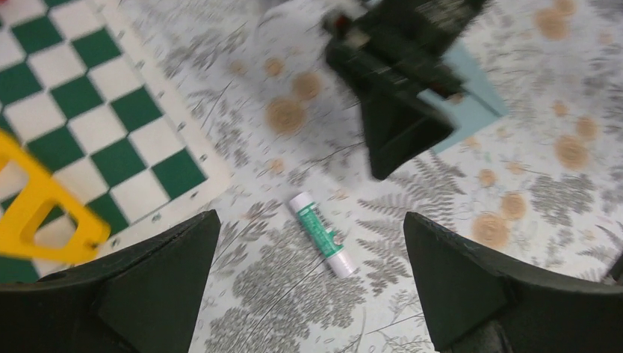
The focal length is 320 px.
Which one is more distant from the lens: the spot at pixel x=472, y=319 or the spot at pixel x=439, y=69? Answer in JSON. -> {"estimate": "spot at pixel x=439, y=69"}
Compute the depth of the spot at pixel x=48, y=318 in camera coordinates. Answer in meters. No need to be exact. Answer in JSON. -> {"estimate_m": 0.06}
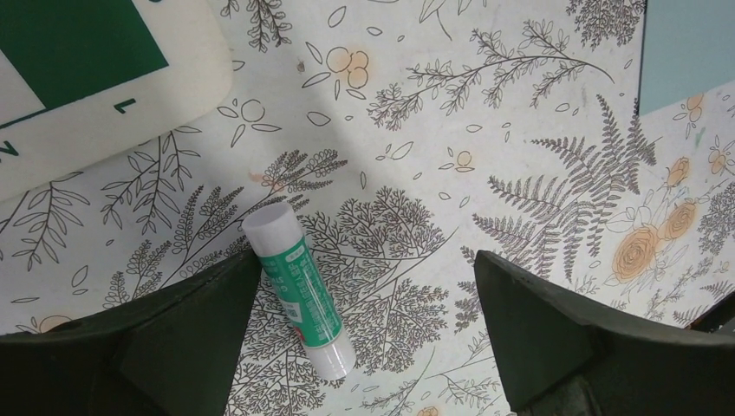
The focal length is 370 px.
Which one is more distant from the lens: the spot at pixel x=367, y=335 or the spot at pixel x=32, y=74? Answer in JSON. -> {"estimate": "spot at pixel x=367, y=335"}
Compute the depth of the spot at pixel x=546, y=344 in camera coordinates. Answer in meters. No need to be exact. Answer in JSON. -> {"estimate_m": 0.09}
